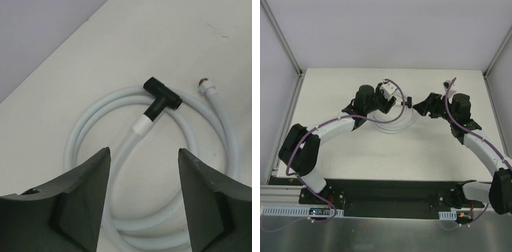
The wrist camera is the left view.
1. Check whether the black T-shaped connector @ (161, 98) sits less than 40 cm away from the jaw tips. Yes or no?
yes
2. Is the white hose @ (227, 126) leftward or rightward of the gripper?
right
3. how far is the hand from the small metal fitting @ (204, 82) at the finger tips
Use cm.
23.0 cm
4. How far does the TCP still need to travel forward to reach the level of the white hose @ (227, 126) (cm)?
12.0 cm
